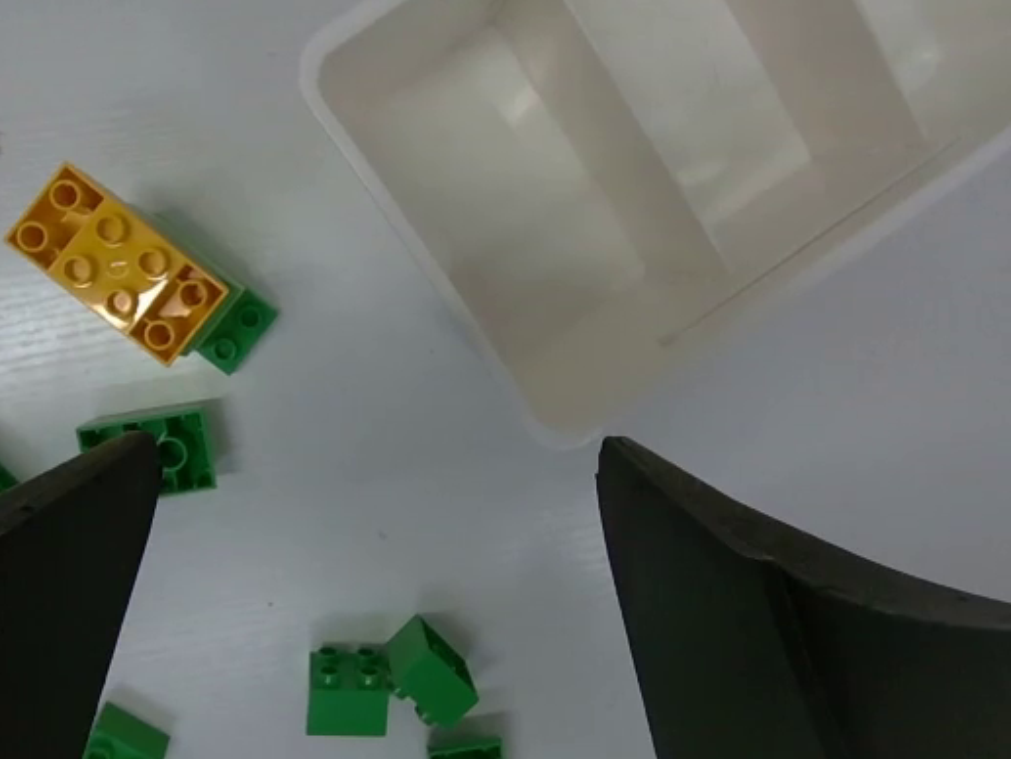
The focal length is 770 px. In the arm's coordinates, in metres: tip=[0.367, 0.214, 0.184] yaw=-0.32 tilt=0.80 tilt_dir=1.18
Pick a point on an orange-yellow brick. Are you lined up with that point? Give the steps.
Orange-yellow brick: pixel (124, 263)
Where the gripper would land, going straight down: (362, 372)
Error right in the picture ≈ -0.076 m
Error up in the picture ≈ 0.040 m
Picture right, in the arm's axes = (cos(yaw), sin(yaw)) = (cos(-0.32), sin(-0.32)) = (0.949, -0.315)
Picture up, in the arm's axes = (-sin(yaw), cos(yaw)) = (0.315, 0.949)
Move = error right × picture right + error up × picture up = -0.076 × (0.949, -0.315) + 0.040 × (0.315, 0.949) = (-0.060, 0.062) m
Target = tip + move = (0.367, 0.214) + (-0.060, 0.062) = (0.307, 0.276) m
Distance to move = √((-0.060)² + 0.062²) = 0.086 m
Lined up (within 0.02 m)? 0.086 ≥ 0.02, so no
